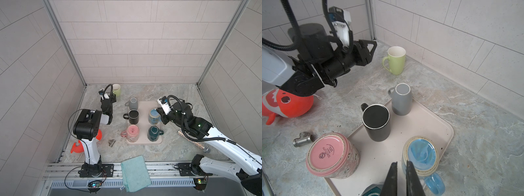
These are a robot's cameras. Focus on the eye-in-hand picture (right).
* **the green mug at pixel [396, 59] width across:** 91 millimeters
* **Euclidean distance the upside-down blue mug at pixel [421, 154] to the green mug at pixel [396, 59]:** 386 millimeters
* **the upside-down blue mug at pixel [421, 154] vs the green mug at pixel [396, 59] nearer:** The upside-down blue mug
